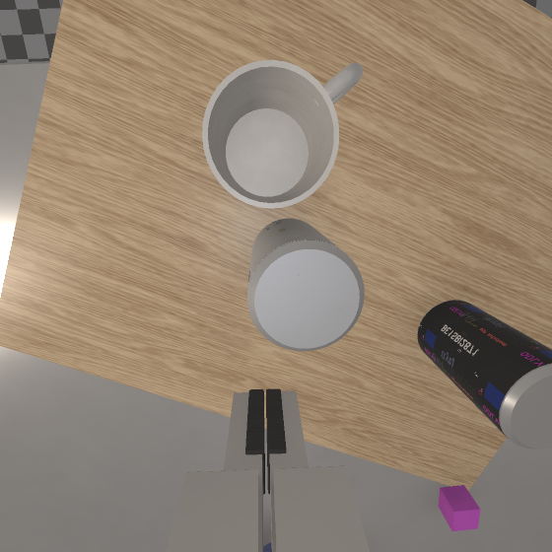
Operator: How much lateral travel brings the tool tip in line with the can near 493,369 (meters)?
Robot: 0.158 meters right
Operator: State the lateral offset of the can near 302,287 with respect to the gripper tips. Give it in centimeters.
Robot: 2.1 centimeters right
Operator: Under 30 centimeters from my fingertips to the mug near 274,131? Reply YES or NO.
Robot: YES
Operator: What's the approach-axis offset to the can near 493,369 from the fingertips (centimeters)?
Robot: 5.8 centimeters
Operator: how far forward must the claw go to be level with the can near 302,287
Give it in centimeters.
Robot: 3.5 centimeters
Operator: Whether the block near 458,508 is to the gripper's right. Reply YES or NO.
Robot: YES
